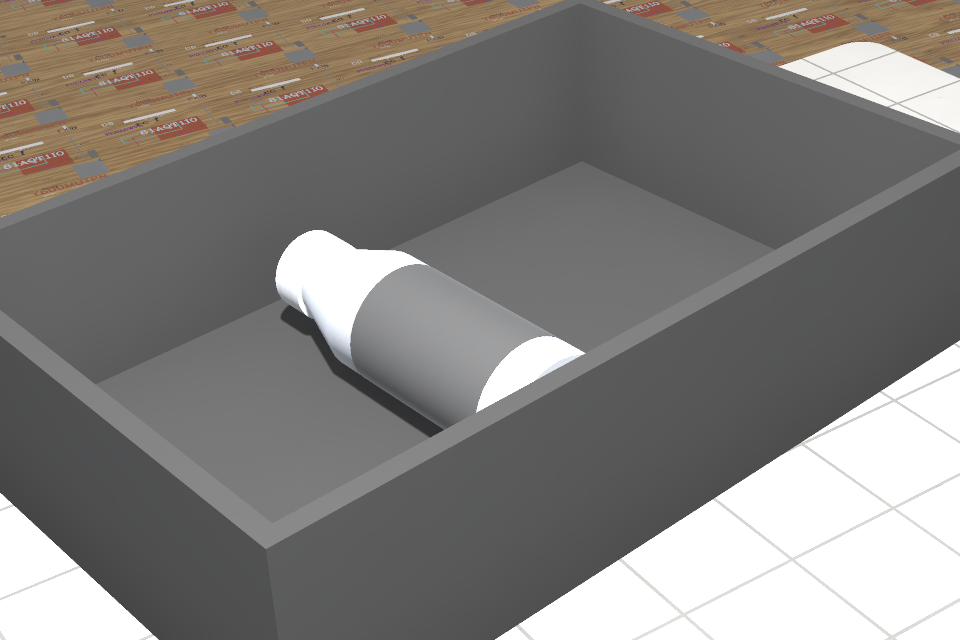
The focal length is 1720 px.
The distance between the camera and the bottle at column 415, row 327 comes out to 559 mm.
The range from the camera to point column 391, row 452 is 568 mm.
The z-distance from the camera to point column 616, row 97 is 706 mm.
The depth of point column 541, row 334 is 546 mm.
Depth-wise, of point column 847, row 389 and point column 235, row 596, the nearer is point column 235, row 596.
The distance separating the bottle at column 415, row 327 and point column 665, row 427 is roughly 94 mm.
